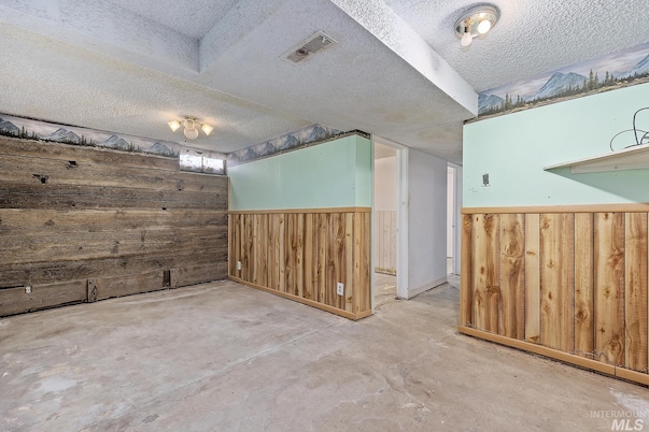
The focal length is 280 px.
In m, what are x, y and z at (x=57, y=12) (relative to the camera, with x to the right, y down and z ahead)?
(-1.36, -1.04, 1.43)

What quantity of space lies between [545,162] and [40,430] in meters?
3.61

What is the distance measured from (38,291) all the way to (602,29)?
5.67 meters

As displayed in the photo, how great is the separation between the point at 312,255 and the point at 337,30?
97.9 inches

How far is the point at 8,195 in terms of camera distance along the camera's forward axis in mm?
3146

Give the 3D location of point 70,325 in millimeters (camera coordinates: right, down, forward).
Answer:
(-2590, 1117, 2817)

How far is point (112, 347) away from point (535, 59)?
402 centimetres

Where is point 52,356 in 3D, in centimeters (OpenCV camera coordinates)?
(-213, 110, 216)

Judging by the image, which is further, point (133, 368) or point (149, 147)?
point (149, 147)

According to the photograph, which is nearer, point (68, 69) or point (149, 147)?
point (68, 69)

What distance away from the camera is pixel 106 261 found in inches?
147

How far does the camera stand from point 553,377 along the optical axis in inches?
73.6

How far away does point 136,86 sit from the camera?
248cm

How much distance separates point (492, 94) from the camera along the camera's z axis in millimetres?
2490

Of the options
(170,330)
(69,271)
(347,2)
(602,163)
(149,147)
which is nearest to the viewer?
(347,2)

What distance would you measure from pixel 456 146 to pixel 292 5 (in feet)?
10.5

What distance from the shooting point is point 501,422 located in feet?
4.80

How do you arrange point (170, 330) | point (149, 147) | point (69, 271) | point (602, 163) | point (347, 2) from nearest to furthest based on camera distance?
point (347, 2), point (602, 163), point (170, 330), point (69, 271), point (149, 147)

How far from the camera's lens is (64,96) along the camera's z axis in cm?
269

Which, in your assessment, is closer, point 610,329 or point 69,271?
point 610,329

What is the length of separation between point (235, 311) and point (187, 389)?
1503mm

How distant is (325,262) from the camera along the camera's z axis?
3.31 meters

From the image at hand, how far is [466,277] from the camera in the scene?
2.60m
